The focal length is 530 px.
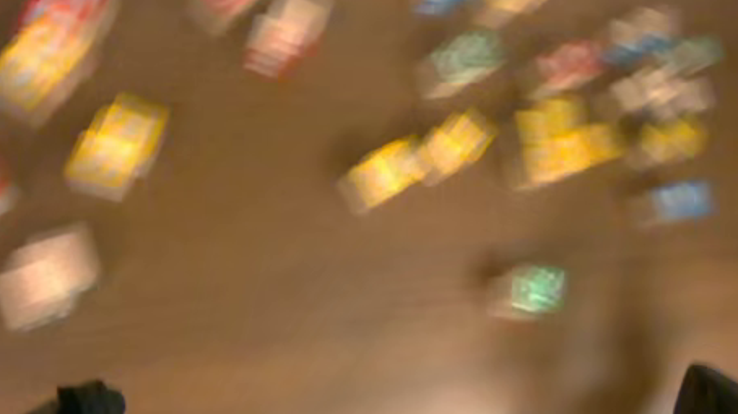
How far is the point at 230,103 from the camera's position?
0.379 m

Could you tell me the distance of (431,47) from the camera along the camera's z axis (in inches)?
17.88

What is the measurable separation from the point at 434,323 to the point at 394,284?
1.71 inches

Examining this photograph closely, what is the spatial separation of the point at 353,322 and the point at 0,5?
0.306m

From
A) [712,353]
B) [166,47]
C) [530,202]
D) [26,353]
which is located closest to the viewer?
[26,353]

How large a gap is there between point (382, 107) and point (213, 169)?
142mm

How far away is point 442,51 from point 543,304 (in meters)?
0.231

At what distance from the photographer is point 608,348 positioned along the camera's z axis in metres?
0.448

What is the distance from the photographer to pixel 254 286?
35.5 cm

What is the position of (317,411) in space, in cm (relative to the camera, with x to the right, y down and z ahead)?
(-3.4, 13.7, 34.9)

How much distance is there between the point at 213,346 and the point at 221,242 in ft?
0.222

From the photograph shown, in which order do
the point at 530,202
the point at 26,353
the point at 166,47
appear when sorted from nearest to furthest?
the point at 26,353 → the point at 166,47 → the point at 530,202

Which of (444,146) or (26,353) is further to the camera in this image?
(444,146)

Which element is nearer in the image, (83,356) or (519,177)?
(83,356)

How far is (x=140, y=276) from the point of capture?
0.331 metres

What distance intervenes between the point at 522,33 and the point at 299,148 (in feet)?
0.833

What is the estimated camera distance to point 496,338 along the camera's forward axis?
41.0cm

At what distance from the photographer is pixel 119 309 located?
1.058ft

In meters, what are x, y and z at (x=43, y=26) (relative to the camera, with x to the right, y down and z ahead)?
(-0.191, -0.106, 0.315)

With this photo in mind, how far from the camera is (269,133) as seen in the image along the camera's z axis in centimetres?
38.4

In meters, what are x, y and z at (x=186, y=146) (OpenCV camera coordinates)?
(-0.123, -0.041, 0.361)

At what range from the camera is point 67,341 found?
30.9 centimetres
